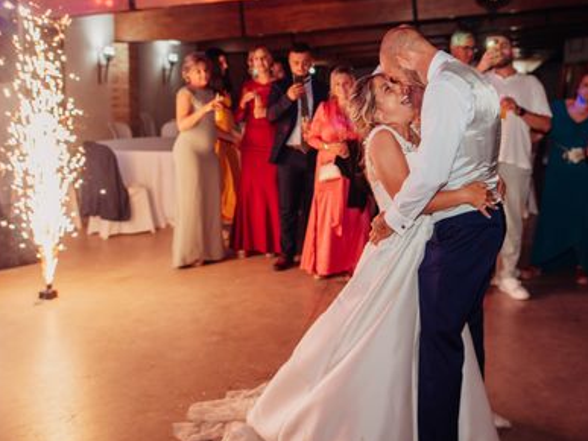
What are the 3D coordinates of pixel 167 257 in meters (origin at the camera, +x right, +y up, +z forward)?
(-1.06, -0.31, 6.14)

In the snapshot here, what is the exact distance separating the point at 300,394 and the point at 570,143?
10.8ft

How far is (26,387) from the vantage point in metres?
3.40

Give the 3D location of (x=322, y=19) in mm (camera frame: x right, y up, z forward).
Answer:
(423, 2957, 10684)

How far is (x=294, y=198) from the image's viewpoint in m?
5.64

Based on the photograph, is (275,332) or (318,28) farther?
(318,28)

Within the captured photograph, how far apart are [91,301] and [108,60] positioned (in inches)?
262

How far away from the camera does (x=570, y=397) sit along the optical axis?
3202 millimetres

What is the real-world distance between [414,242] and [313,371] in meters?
0.56

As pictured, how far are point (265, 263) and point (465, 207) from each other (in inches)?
145

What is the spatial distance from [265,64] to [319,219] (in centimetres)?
136

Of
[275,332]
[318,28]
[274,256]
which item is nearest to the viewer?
[275,332]

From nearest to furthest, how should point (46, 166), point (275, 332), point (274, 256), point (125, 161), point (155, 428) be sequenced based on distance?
point (155, 428)
point (275, 332)
point (46, 166)
point (274, 256)
point (125, 161)

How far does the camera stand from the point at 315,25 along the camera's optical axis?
10.7 metres

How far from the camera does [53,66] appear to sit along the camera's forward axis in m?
5.36

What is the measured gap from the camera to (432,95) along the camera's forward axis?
210 centimetres

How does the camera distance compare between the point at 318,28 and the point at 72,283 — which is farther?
the point at 318,28

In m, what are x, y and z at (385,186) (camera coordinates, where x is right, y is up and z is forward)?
(0.29, 0.11, 2.34)

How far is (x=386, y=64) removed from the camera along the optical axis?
2335mm

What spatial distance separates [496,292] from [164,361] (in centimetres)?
232

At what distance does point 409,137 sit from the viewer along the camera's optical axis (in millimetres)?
2435

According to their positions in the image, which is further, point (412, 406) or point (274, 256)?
point (274, 256)

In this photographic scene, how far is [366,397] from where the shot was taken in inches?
91.7
